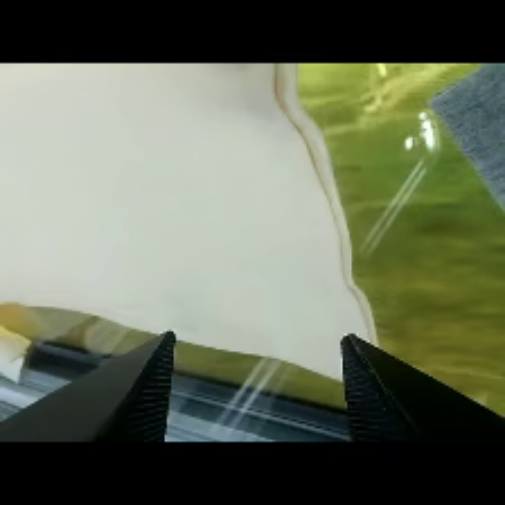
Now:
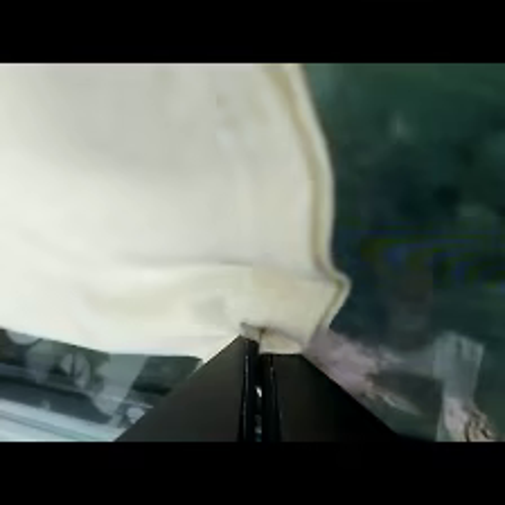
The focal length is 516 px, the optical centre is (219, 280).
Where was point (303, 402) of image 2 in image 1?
on the gripper
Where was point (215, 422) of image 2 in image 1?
on the gripper
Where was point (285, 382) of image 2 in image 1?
on the gripper
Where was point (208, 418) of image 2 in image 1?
on the gripper
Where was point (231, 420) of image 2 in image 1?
on the gripper
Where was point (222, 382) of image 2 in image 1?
on the gripper
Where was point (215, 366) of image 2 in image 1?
on the gripper
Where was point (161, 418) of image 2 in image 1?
on the gripper
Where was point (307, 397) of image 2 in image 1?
on the gripper
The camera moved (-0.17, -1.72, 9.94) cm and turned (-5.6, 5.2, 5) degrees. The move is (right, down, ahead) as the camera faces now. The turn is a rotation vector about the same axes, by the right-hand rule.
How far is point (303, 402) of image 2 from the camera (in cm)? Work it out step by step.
Same point in image 1: it moves with the camera, so can't triangulate
Depth ≈ 12.2 cm
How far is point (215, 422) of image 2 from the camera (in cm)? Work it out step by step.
Same point in image 1: it moves with the camera, so can't triangulate
Depth ≈ 11.1 cm
